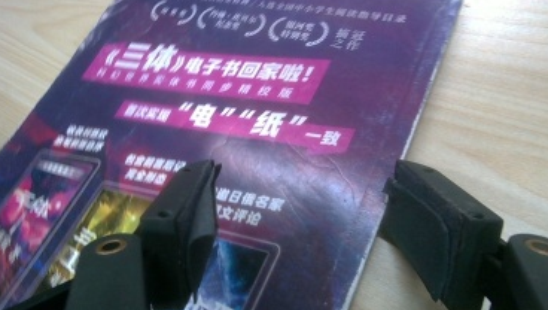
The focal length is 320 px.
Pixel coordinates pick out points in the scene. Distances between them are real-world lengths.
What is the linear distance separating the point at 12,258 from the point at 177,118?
0.272 ft

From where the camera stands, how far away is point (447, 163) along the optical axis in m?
0.112

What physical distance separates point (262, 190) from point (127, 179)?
0.196 ft

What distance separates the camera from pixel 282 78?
0.131m

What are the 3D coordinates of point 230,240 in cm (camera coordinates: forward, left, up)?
(9.4, 1.3, -2.5)

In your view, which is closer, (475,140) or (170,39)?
(475,140)

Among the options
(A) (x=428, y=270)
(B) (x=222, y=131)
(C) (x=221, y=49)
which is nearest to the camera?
(A) (x=428, y=270)

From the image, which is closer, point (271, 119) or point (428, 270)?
point (428, 270)

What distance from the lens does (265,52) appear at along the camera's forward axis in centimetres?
14.5

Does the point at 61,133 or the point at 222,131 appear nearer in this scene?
the point at 222,131

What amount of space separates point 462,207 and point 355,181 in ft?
0.102

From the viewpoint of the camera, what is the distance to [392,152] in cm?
10.0

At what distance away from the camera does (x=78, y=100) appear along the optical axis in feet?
0.558

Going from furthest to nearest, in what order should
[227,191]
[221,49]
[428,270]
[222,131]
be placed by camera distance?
[221,49] > [222,131] > [227,191] > [428,270]

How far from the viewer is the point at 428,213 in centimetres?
7.4

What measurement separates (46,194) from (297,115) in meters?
0.113

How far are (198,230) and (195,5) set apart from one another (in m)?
0.147

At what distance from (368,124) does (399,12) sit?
0.059 m

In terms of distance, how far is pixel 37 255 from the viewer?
0.388 feet

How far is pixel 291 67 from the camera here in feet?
0.435

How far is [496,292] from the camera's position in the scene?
0.063 m

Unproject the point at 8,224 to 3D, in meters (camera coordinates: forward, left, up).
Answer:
(0.138, 0.114, -0.030)

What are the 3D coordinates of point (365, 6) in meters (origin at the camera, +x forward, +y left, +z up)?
(0.147, -0.041, 0.067)
